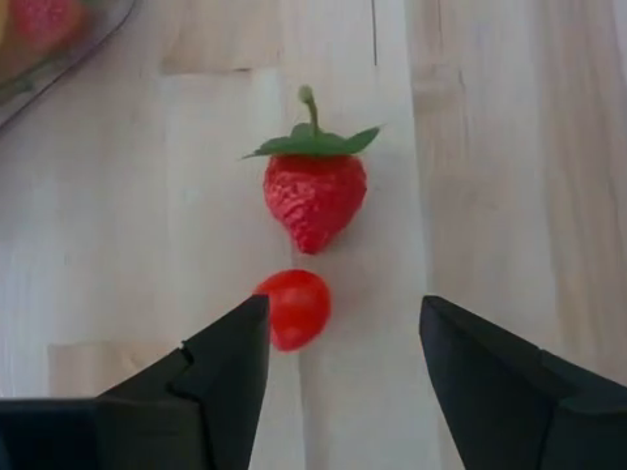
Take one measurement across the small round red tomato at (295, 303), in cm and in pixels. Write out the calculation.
Physical span ≈ 2.4 cm
Edge pixels: (285, 270), (308, 341)
Span in pixels = √((308 − 285)² + (341 − 270)²) = 75 px
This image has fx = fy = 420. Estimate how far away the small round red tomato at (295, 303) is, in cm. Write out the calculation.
Depth = focal length × physical span / span in pixels = 420 × 2.4 / 75 = 13.4 cm
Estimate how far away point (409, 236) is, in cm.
14.6
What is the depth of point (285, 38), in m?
0.150
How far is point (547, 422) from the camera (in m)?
0.059
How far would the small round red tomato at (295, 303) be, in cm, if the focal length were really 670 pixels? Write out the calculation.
Depth = focal length × physical span / span in pixels = 670 × 2.4 / 75 = 21.4 cm
